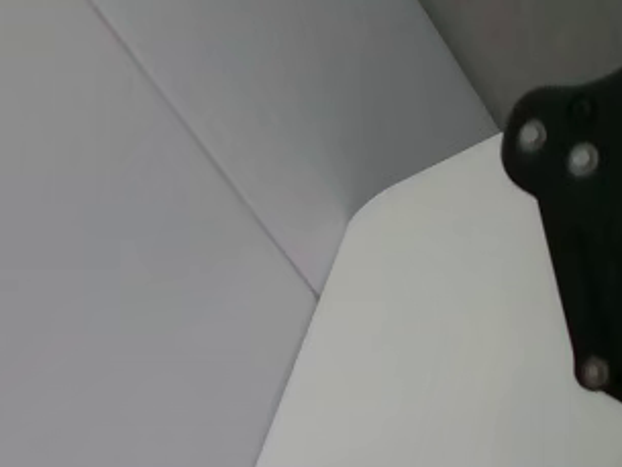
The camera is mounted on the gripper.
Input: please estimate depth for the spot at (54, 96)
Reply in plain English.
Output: The spot at (54, 96) lies at roughly 54.9 centimetres from the camera.
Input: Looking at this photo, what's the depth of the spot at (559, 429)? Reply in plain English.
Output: From the viewpoint of this photo, the spot at (559, 429) is 43.7 centimetres away.
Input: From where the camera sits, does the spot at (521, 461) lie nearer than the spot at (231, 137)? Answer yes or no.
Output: yes
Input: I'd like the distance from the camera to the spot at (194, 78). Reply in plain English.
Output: The z-distance from the camera to the spot at (194, 78) is 64.3 centimetres.
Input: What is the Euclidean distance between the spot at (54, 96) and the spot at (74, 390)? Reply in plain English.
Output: The estimated distance from the spot at (74, 390) to the spot at (54, 96) is 13.3 centimetres.
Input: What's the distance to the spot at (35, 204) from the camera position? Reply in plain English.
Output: The spot at (35, 204) is at a depth of 51.5 centimetres.
